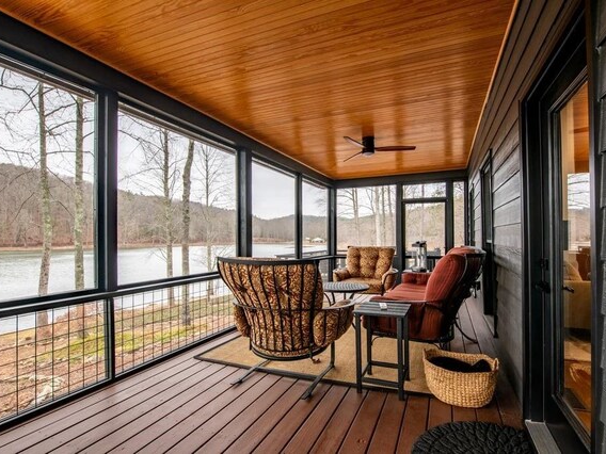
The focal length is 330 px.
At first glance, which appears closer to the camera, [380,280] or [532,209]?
[532,209]

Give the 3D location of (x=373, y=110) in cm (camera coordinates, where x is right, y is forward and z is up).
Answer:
(80, 370, 131)

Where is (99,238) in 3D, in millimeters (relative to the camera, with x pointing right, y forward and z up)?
(-1648, 2721, -91)

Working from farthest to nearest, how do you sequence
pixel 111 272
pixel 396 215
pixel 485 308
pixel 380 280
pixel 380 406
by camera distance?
pixel 396 215 > pixel 380 280 > pixel 485 308 > pixel 111 272 > pixel 380 406

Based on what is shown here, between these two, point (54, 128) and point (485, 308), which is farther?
point (485, 308)

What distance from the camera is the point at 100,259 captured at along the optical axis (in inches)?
107

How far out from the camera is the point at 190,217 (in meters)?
3.89

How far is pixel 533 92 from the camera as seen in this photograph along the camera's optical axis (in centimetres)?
183

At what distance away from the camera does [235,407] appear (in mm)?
2287

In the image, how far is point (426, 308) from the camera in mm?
2687

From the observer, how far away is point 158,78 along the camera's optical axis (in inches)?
118

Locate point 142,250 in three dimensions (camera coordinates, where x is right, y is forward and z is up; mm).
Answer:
(-1537, 3205, -231)

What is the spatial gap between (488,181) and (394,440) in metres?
3.21

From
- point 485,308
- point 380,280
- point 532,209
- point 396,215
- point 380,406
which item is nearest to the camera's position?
point 532,209

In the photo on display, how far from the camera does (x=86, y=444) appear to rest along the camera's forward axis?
190 cm

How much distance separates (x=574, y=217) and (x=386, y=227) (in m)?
5.98

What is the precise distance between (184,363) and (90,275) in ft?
3.74

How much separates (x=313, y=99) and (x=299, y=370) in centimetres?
263

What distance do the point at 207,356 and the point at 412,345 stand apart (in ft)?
6.91

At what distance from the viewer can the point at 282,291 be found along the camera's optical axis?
2283 mm

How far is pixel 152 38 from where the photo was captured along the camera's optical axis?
2388 millimetres

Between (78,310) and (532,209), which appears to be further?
(78,310)

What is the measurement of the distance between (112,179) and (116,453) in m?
1.96
